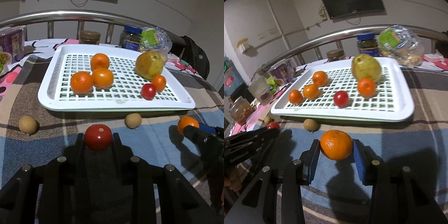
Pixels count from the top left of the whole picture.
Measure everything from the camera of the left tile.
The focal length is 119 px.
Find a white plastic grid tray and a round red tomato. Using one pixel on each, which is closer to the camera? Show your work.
White plastic grid tray: pixel (119, 105), depth ≈ 15.8 cm
Round red tomato: pixel (98, 137), depth ≈ 11.0 cm
Depths: 11.0 < 15.8
Answer: round red tomato
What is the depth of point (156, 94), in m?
0.24
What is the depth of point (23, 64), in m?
0.27
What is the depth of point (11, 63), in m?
0.27
